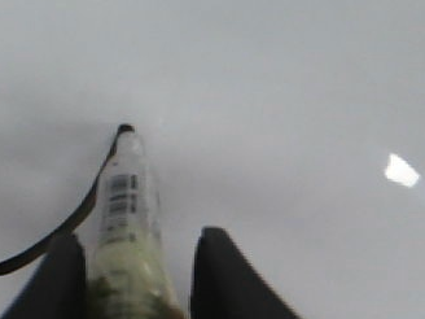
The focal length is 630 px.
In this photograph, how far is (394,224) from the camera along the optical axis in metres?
0.173

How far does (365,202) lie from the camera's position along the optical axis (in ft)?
0.566

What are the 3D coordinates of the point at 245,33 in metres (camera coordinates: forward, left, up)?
(0.169, -0.009, 0.034)

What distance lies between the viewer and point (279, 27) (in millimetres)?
168

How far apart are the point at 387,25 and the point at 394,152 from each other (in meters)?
0.033

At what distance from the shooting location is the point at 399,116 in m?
0.170

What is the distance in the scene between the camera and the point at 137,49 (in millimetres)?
172

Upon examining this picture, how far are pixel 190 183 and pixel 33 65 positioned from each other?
0.055m

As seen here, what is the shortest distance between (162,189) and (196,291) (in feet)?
0.233

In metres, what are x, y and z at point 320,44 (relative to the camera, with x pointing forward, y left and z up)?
(0.168, -0.028, 0.030)

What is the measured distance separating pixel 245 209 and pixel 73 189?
4.9 centimetres

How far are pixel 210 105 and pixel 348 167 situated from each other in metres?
0.039

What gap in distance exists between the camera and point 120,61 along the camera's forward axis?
0.173m

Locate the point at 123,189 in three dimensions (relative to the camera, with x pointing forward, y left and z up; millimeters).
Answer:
(130, 18, -6)

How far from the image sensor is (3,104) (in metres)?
0.174

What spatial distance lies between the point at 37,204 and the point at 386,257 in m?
0.097

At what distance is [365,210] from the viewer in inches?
6.81

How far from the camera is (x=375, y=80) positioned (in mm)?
169
